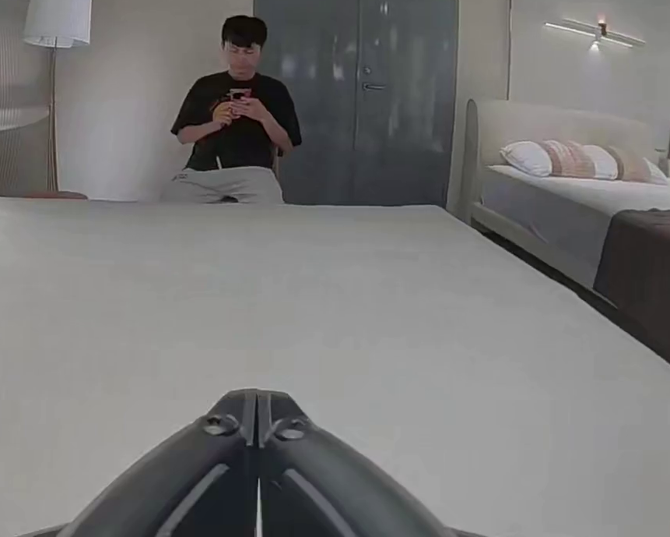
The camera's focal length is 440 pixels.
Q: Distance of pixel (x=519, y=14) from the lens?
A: 2.80 m.
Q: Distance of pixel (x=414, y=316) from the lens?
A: 0.73 m.
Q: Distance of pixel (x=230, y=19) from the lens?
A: 1.68 m.
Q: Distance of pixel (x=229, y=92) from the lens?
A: 1.74 m.
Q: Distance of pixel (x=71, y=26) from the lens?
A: 1.72 m.
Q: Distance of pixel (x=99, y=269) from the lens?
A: 0.79 m.
